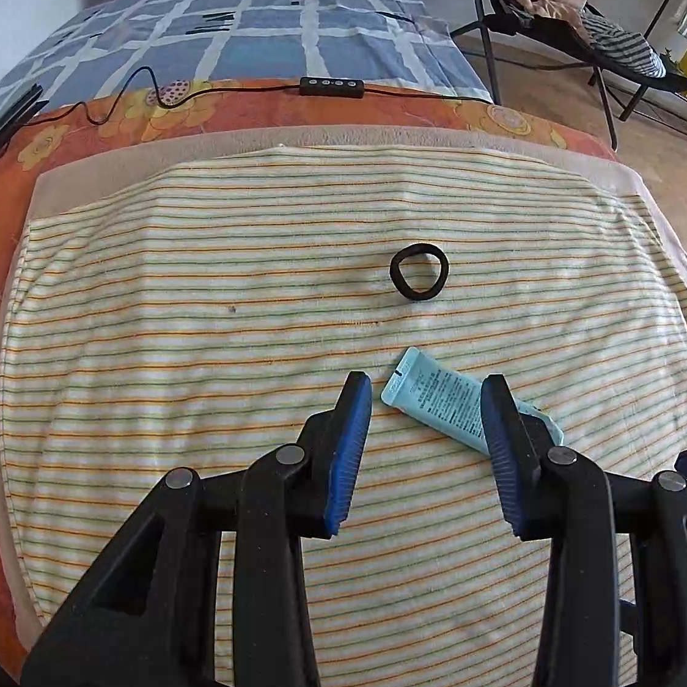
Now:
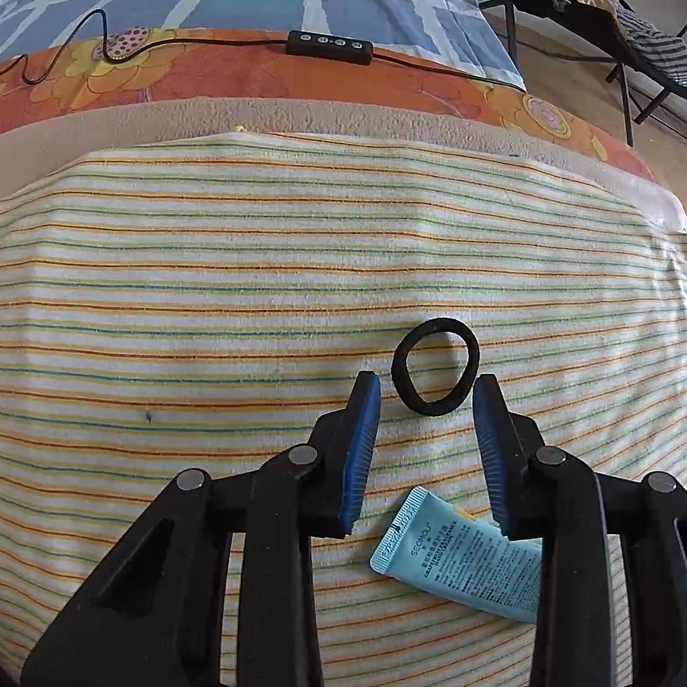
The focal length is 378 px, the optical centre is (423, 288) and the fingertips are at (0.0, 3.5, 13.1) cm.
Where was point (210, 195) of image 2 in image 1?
[267, 186]
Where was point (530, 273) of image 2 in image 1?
[486, 221]
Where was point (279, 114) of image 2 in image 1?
[305, 135]
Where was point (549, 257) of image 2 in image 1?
[501, 211]
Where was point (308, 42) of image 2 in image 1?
[315, 85]
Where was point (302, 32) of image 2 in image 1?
[309, 78]
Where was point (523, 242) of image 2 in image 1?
[480, 202]
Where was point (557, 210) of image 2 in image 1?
[508, 181]
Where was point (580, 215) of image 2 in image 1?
[528, 184]
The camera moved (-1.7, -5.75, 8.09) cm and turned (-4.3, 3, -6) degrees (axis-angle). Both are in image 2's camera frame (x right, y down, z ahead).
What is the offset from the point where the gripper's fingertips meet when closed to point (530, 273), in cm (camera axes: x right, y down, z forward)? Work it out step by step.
Same point in image 1: (486, 221)
Lens distortion: small
With the camera's turn undone = (486, 221) rotated by (4.3, -3, 6) degrees = (475, 198)
Shift in y = 198 - 273 = -75 px
Pixels from centre = 198 - 288 = -90 px
Depth = (focal length × move down - pixels from centre × move ahead) / shift = (378 × (-5.75) - (-90) × 8.09) / (-75) = (-2173.5 - (-728.1)) / (-75) = -1445.4 / (-75) = 19.3 cm
Right of the camera ≈ 5.6 cm
Down from the camera ≈ -0.8 cm
Offset = (right, down, depth) - fingertips = (5.6, -0.8, 19.3) - (0.0, 3.5, 13.1) = (5.6, -4.3, 6.2) cm
Is that point where the fingertips would close? no
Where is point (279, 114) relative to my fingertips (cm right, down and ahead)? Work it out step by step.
Same point in image 1: (305, 135)
Lens distortion: too large to triangulate
Estimated depth ≈ 16.8 cm
Right of the camera ≈ -7.3 cm
Down from the camera ≈ -8.9 cm
Offset = (right, down, depth) - fingertips = (-7.3, -8.9, 16.8) - (0.0, 3.5, 13.1) = (-7.3, -12.4, 3.7) cm
Is that point where the fingertips would close? no
